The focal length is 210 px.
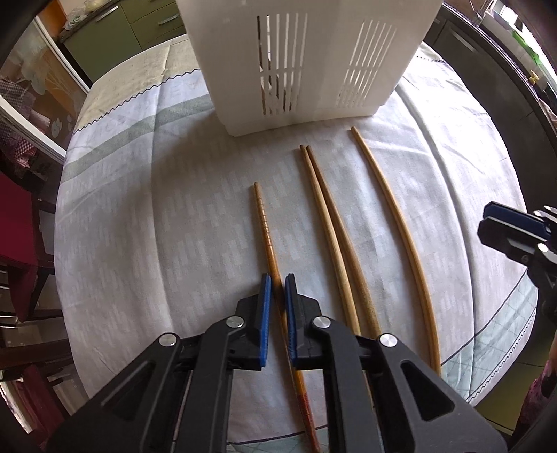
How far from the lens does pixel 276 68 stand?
0.093 m

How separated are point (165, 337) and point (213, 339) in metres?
0.019

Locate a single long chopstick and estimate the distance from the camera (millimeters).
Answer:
[401,224], 135 millimeters

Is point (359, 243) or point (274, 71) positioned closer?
point (274, 71)

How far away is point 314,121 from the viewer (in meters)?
0.154

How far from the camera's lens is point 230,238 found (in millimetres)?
136

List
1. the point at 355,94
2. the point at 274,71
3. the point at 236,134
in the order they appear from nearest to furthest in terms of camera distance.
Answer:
the point at 274,71 → the point at 355,94 → the point at 236,134

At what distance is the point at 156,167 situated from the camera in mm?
147

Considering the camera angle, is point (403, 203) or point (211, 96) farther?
point (403, 203)

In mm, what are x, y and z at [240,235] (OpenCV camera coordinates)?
(-23, 4, 136)

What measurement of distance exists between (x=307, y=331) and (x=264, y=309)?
2.2cm

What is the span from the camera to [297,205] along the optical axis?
140mm

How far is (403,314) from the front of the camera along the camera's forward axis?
12.4cm

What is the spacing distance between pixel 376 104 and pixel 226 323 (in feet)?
0.596

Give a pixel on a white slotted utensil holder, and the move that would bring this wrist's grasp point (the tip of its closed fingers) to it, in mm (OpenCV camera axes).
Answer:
[306, 59], offset (16, -126, -42)

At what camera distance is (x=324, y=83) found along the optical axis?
110 mm

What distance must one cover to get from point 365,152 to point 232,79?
108 millimetres

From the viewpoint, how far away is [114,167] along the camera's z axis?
0.488ft

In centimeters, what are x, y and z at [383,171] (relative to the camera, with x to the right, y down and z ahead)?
(8.1, -4.3, 14.6)
